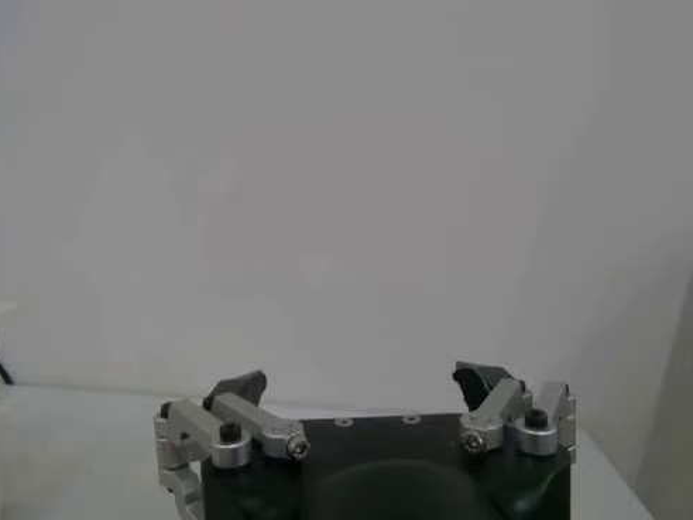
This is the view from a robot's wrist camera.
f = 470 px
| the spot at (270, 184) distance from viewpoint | 52.5 cm |
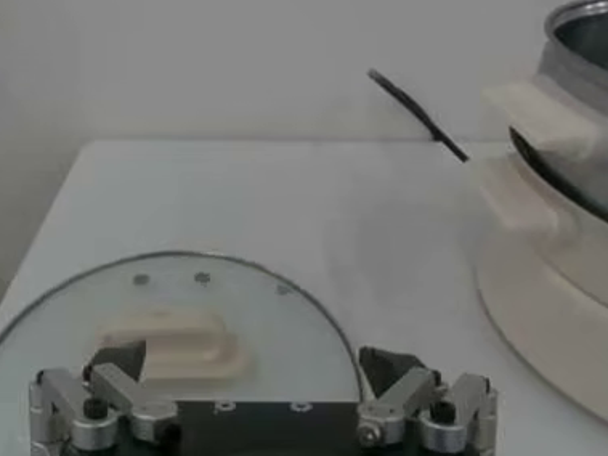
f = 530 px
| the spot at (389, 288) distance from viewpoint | 48.2 cm |
